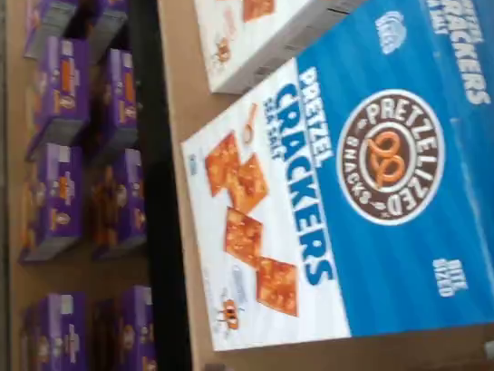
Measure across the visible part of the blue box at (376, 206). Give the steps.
Real size ~ 14.0 cm
Opposite edges: (352, 14), (392, 332)
Size in pixels = sqrt((392 - 352)**2 + (332 - 14)**2) = 321 px
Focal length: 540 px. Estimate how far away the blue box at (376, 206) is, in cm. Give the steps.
Distance from the camera = focal length * real size / size in pixels = 540 * 14.0 / 321 = 23.6 cm
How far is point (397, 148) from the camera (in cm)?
22.7
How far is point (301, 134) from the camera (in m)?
0.275
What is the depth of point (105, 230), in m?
0.917
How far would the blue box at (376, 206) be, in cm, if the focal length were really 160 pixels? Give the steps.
Distance from the camera = focal length * real size / size in pixels = 160 * 14.0 / 321 = 7.0 cm
